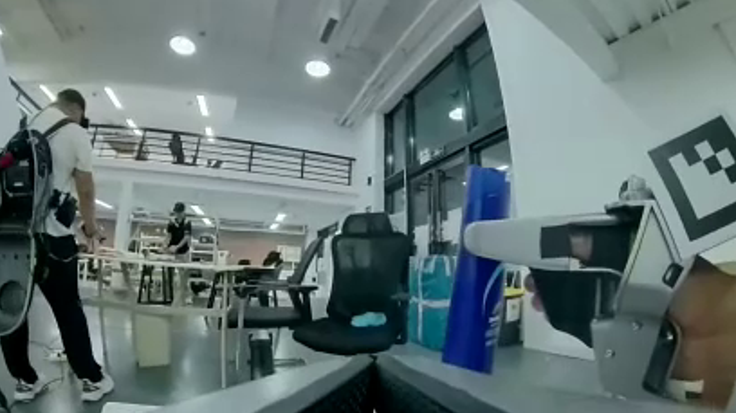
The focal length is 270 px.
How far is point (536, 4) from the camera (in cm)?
127.7
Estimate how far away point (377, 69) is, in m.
4.92
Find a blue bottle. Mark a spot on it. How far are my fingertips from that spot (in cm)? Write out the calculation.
Where the fingertips would meet: at (386, 348), depth ≈ 11.0 cm
Blue bottle: at (475, 267), depth ≈ 19.1 cm
Ahead = object depth - fingertip depth = 19.1 - 11.0 = 8.1 cm
Right of the fingertips ≈ 7.1 cm
Down from the fingertips ≈ -2.1 cm
Distance = √(ahead² + right² + down²) = √(8.1² + 7.1² + (-2.1)²) = 11.0 cm
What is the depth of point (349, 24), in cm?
427.3
